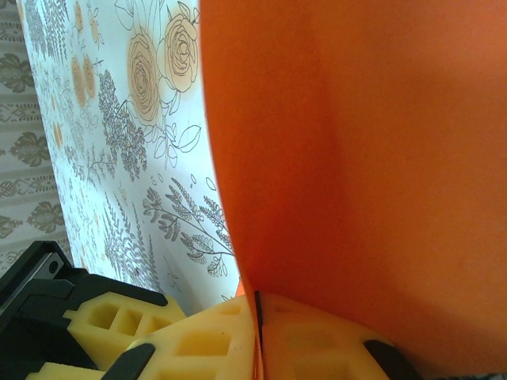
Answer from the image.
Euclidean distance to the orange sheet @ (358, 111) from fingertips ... 63 mm
